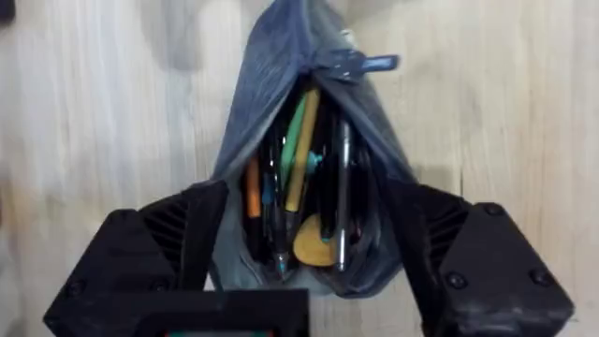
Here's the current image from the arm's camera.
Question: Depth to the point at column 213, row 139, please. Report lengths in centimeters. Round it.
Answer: Around 30 centimeters.

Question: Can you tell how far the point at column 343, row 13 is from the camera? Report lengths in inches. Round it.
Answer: 11 inches, roughly.

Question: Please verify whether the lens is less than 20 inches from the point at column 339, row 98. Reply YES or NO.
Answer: YES

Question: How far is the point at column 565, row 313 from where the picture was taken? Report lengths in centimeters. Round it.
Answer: The point at column 565, row 313 sits about 12 centimeters away.

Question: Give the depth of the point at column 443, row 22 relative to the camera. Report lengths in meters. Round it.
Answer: About 0.29 meters from the camera.

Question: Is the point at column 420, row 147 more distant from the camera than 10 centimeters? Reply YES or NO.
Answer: YES

